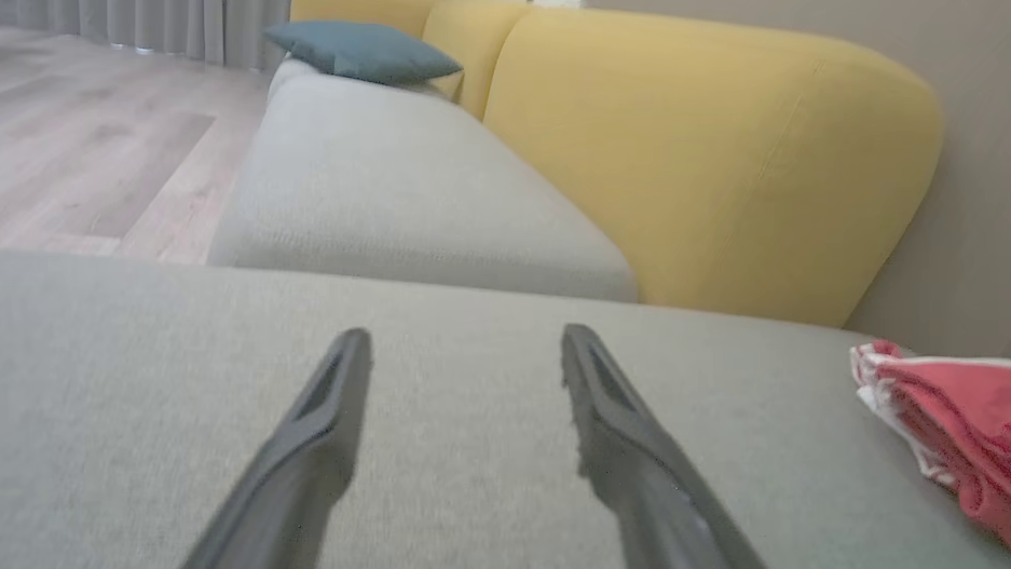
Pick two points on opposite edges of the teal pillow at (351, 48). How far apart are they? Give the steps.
Actual size ≈ 65.1 cm
Endpoints: (264, 33), (461, 68)
Apparent size = √((461 − 264)² + (68 − 33)²) = 200 px
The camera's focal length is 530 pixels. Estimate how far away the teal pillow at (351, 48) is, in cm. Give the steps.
Depth = focal length × actual size / apparent size = 530 × 65.1 / 200 = 172.5 cm
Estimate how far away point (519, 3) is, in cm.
168.0
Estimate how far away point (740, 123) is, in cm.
65.8
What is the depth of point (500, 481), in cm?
27.3
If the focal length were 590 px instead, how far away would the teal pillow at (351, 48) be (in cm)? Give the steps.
Depth = focal length × actual size / apparent size = 590 × 65.1 / 200 = 192.0 cm
